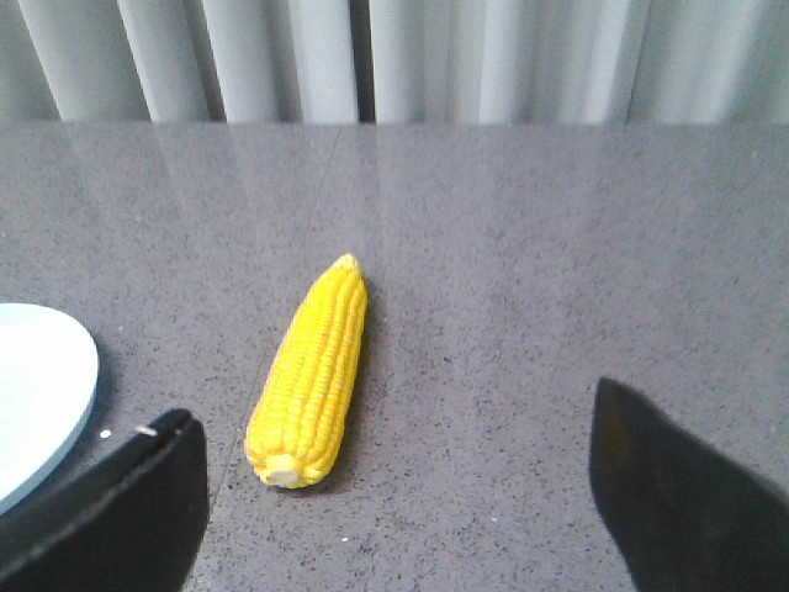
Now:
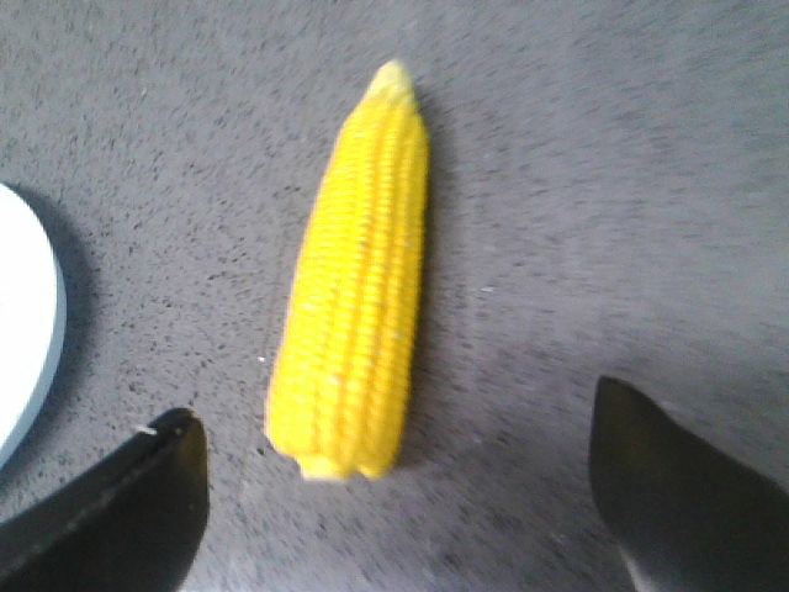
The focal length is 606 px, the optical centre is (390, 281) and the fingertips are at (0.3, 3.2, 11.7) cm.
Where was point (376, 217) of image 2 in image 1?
[333, 323]
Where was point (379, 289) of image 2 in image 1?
[331, 359]
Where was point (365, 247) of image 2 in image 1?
[324, 336]
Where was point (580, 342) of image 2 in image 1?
[461, 416]
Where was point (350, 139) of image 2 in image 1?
[318, 286]
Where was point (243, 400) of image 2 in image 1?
[221, 454]
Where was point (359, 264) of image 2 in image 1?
[320, 344]
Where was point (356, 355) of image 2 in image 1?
[314, 391]
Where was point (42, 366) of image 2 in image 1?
[71, 430]
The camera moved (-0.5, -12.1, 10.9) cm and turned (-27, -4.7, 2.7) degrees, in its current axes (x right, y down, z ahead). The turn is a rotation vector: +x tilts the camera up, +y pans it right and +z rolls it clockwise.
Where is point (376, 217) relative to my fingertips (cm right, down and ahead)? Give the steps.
Same point in image 1: (333, 323)
Lens distortion: small
Corrected for the turn = (333, 323) rotated by (27, 4.7, -2.7) degrees = (376, 26)
Parallax in y = 26 - 217 = -191 px
Pixels from centre = 26 - 281 = -255 px
Depth = (focal length * move down - pixels from centre * move ahead) / parallax = (606 * (-12.1) - (-255) * 10.9) / (-191) = (-7332.6 - (-2779.5)) / (-191) = -4553.1 / (-191) = 23.8 cm
Right of the camera = (x - centre x) * depth / focal length = (376 - 390) * 23.8 / 606 = -0.5 cm
Down from the camera = (y - centre y) * depth / focal length = (217 - 281) * 23.8 / 606 = -2.5 cm
Offset = (right, down, depth) - fingertips = (-0.5, -2.5, 23.8) - (0.3, 3.2, 11.7) = (-0.8, -5.7, 12.1) cm
Is that point where the fingertips would close? no
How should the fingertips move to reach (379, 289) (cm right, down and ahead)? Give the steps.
Same point in image 1: (331, 359)
Lens distortion: small
Corrected for the turn = (331, 359) rotated by (27, 4.7, -2.7) degrees = (377, 66)
Parallax in y = 66 - 289 = -223 px
Pixels from centre = 66 - 281 = -215 px
Depth = (focal length * move down - pixels from centre * move ahead) / parallax = (606 * (-12.1) - (-215) * 10.9) / (-223) = (-7332.6 - (-2343.5)) / (-223) = -4989.1 / (-223) = 22.4 cm
Right of the camera = (x - centre x) * depth / focal length = (379 - 390) * 22.4 / 606 = -0.4 cm
Down from the camera = (y - centre y) * depth / focal length = (289 - 281) * 22.4 / 606 = 0.3 cm
Offset = (right, down, depth) - fingertips = (-0.4, 0.3, 22.4) - (0.3, 3.2, 11.7) = (-0.7, -2.9, 10.7) cm
Is that point where the fingertips would close? no
